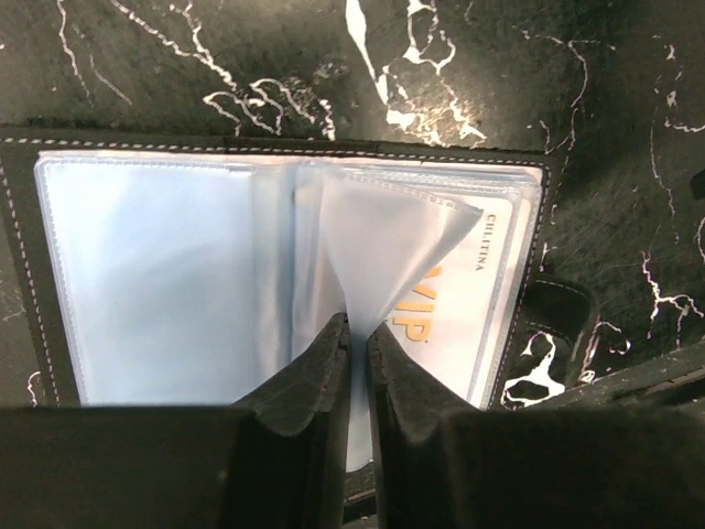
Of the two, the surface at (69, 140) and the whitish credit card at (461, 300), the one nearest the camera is the surface at (69, 140).
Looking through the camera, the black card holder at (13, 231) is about 138 mm away.
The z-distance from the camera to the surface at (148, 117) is 129 mm.
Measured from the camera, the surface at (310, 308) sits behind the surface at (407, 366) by 51 mm.
